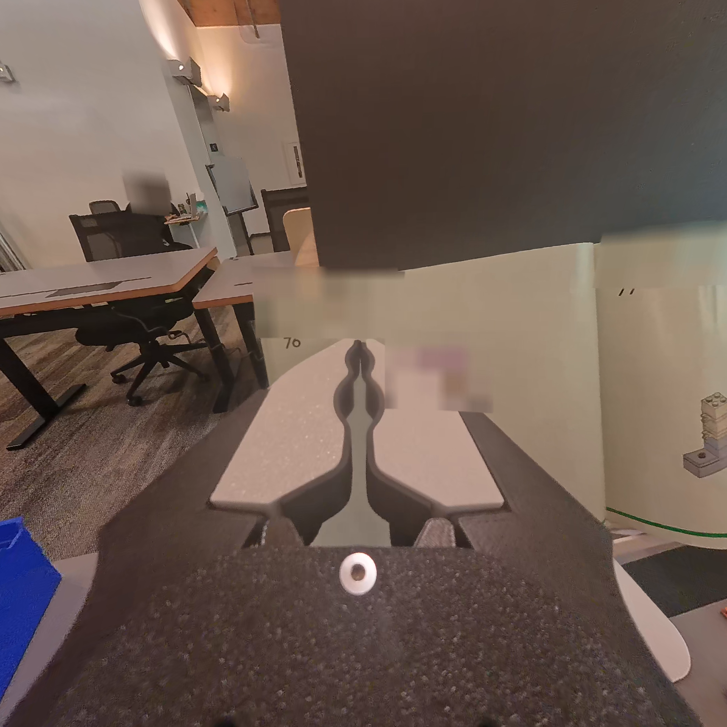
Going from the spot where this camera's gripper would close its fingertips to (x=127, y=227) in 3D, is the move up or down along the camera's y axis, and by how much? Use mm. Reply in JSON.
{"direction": "up", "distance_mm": 849}

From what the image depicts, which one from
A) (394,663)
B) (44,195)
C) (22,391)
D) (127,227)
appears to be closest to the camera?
(394,663)

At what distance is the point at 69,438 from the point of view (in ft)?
5.385

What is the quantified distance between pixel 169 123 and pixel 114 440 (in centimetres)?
343.0

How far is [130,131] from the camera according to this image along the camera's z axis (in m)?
3.189

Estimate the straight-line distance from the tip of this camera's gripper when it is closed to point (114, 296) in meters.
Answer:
1.467

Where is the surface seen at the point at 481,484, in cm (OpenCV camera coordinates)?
(2.6, 2.7, 6.8)

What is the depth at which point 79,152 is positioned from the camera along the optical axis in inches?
125.62

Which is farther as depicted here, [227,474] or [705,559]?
[705,559]

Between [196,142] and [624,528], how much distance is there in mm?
4919

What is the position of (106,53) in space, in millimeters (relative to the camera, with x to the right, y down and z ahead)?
(-2441, -2944, 2894)

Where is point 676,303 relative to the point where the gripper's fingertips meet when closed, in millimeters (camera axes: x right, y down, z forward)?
(174, -24, 25)

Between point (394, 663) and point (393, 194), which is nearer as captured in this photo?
point (394, 663)

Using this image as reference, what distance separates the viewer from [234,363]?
213.2 centimetres

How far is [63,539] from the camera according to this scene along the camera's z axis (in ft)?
3.777

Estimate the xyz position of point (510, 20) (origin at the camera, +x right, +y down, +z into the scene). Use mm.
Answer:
(78, -183, 162)

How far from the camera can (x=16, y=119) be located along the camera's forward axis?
2.993 meters

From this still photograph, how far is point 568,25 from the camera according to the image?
0.166 m

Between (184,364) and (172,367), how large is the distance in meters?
0.357

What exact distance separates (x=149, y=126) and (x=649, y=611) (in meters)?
4.714

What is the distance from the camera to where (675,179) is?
0.589ft

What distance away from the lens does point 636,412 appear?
0.179 metres

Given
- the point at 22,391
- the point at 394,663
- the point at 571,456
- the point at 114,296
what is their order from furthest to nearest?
the point at 22,391 → the point at 114,296 → the point at 571,456 → the point at 394,663

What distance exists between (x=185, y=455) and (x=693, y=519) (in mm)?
258

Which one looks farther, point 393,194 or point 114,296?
point 114,296

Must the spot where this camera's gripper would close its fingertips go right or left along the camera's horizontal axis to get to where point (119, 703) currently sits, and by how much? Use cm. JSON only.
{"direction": "left", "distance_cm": 2.8}

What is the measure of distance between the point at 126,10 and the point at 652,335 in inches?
187.37
